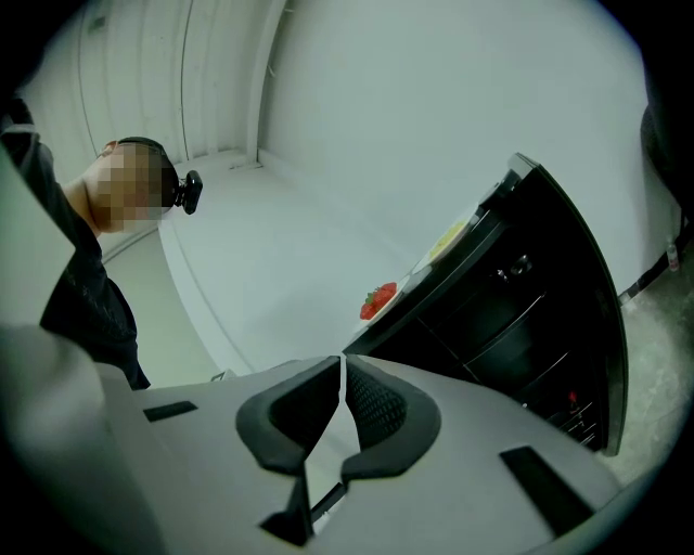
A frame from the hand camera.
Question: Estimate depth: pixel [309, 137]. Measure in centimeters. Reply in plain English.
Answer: Roughly 89.9cm.

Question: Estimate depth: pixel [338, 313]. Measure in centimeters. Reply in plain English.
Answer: Roughly 77.3cm.

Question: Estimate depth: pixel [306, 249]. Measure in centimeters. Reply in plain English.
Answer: Roughly 91.9cm.

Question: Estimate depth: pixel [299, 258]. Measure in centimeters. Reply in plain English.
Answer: Roughly 87.4cm.

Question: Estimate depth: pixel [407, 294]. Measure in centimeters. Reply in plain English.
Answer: Roughly 24.1cm.

